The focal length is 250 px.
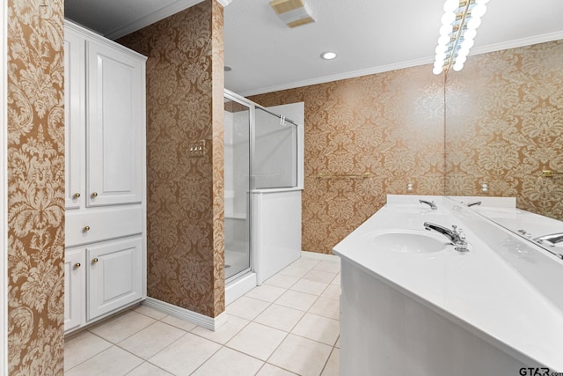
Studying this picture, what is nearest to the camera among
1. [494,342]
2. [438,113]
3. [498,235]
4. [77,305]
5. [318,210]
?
[494,342]

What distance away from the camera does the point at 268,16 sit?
1989 mm

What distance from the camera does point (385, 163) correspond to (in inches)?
113

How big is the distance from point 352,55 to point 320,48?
0.37m

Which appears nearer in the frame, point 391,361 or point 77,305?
point 391,361

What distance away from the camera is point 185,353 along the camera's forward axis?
4.91 ft

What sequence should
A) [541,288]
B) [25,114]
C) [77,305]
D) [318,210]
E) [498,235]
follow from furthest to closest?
[318,210]
[77,305]
[498,235]
[25,114]
[541,288]

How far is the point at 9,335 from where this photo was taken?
2.38 ft

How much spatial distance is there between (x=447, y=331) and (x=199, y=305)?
166cm

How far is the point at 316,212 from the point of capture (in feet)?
10.9

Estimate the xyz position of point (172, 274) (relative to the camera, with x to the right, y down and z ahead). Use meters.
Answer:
(-0.83, 0.66, 1.91)

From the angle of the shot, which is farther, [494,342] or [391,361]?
[391,361]

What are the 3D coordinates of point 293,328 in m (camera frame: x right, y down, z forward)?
(0.08, 0.99, 1.76)

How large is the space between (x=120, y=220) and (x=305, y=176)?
218cm

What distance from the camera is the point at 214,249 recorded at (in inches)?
68.3

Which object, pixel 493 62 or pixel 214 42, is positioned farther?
pixel 214 42

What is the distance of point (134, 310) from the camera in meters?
2.00

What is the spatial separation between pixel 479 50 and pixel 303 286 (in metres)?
2.23

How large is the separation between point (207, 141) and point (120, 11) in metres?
1.25

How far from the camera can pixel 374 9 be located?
189 centimetres

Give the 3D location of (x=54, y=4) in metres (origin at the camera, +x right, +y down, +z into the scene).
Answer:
(-0.78, -0.63, 0.86)

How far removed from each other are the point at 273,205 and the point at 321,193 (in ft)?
2.67

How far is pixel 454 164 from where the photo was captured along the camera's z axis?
2051mm
